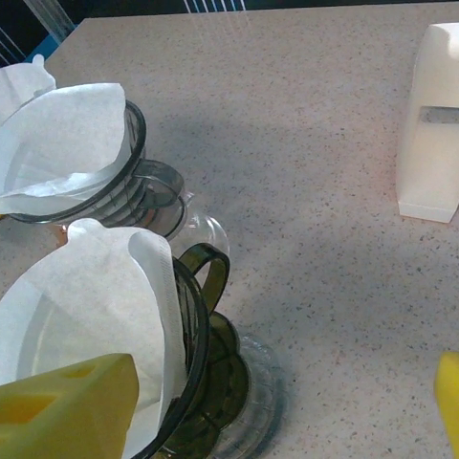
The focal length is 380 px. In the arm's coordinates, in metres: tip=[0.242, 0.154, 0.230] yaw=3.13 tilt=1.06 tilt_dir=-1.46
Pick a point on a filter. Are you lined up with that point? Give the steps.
Filter: at (77, 296)
Where the gripper would land, going straight down: (350, 442)
Offset right in the picture ≈ -0.114 m
Offset up in the picture ≈ 0.053 m
Picture right, in the arm's axes = (cos(yaw), sin(yaw)) = (cos(3.13), sin(3.13)) = (-1.000, 0.012)
Picture up, in the arm's axes = (-sin(yaw), cos(yaw)) = (-0.012, -1.000)
Move = offset right × picture right + offset up × picture up = -0.114 × (-1.000, 0.012) + 0.053 × (-0.012, -1.000) = (0.113, -0.054) m
Target = tip + move = (0.242, 0.154) + (0.113, -0.054) = (0.355, 0.100) m
Distance to move = √(0.113² + (-0.054)²) = 0.125 m
Lined up (within 0.02 m)? 0.125 ≥ 0.02, so no
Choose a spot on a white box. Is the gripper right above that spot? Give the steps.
White box: at (441, 125)
Where the gripper would land, going straight down: (350, 442)
Offset right in the picture ≈ 0.104 m
Offset up in the picture ≈ 0.225 m
Picture right, in the arm's axes = (cos(yaw), sin(yaw)) = (cos(3.13), sin(3.13)) = (-1.000, 0.012)
Picture up, in the arm's axes = (-sin(yaw), cos(yaw)) = (-0.012, -1.000)
Move = offset right × picture right + offset up × picture up = 0.104 × (-1.000, 0.012) + 0.225 × (-0.012, -1.000) = (-0.107, -0.224) m
Target = tip + move = (0.242, 0.154) + (-0.107, -0.224) = (0.135, -0.070) m
Distance to move = √((-0.107)² + (-0.224)²) = 0.248 m
Lined up (within 0.02 m)? 0.248 ≥ 0.02, so no
